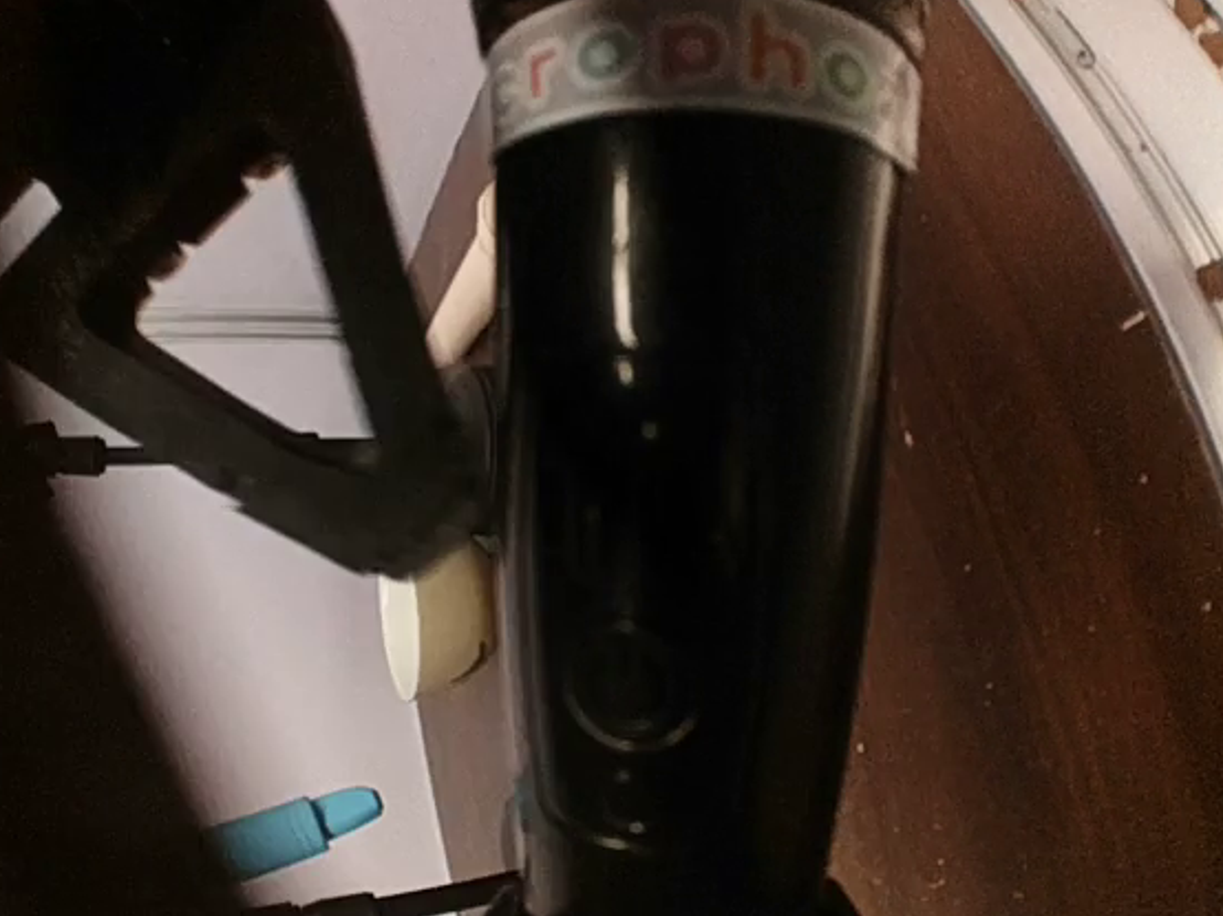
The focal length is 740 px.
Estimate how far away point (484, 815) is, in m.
0.53
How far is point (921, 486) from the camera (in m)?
0.18
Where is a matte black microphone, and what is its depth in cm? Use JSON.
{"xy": [709, 140], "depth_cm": 4.4}
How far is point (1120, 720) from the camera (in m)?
0.14
